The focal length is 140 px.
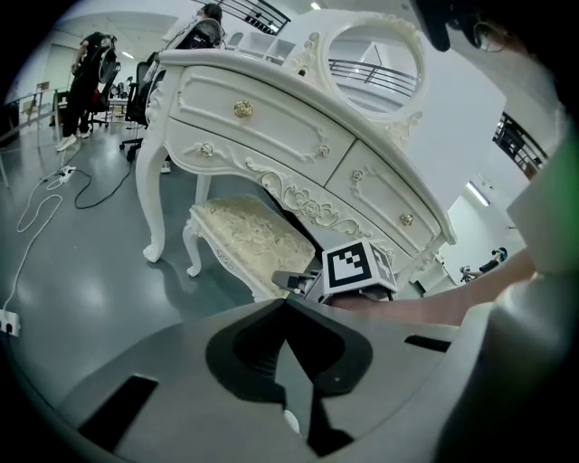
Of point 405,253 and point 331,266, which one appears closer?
point 331,266

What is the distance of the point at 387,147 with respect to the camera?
198 millimetres

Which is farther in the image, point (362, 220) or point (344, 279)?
point (362, 220)

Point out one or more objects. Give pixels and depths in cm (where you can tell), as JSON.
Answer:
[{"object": "stool", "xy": [253, 240]}, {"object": "dressing table", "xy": [271, 118], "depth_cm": 20.2}]

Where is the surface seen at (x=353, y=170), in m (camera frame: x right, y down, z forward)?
(0.134, -0.124, 0.249)

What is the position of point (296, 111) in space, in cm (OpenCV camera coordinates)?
(1.6, -21.0, 19.5)

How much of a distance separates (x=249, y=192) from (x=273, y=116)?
50.75 inches

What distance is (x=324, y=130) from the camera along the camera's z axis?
21.3 centimetres

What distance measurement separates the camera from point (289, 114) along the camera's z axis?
0.20 meters

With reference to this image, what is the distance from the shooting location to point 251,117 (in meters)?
0.20

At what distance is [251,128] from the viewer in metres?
0.21

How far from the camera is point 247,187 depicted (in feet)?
4.77

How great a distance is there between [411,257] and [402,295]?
2075mm

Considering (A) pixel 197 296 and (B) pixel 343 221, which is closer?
(B) pixel 343 221

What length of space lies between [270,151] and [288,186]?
0.255 ft

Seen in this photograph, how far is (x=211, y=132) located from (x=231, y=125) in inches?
1.70

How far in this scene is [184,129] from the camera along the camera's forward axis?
0.654 ft

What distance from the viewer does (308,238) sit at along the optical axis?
1.21 meters
